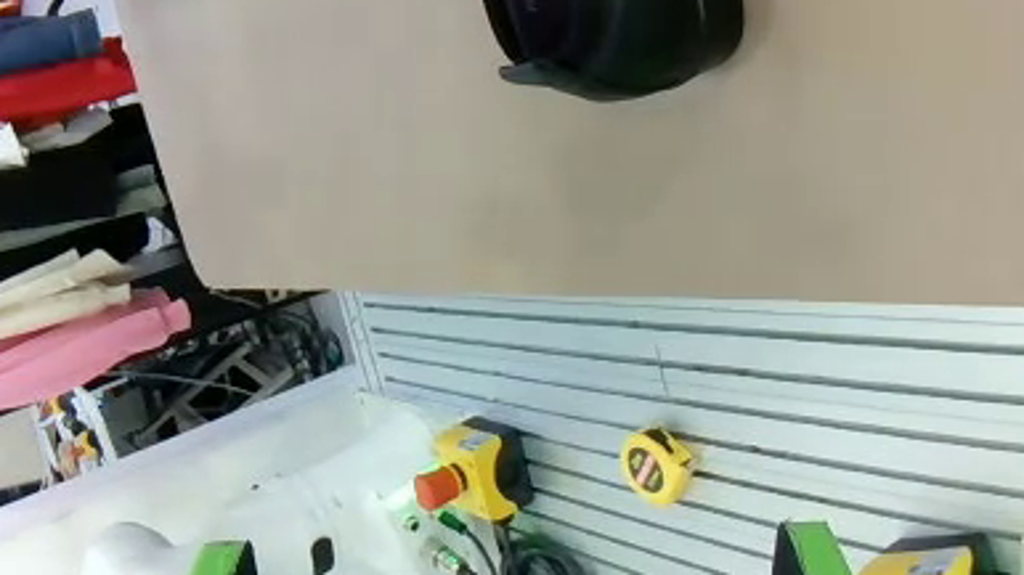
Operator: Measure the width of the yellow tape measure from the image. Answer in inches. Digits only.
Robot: 2.3
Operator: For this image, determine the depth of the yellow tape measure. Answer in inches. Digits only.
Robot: 28.7
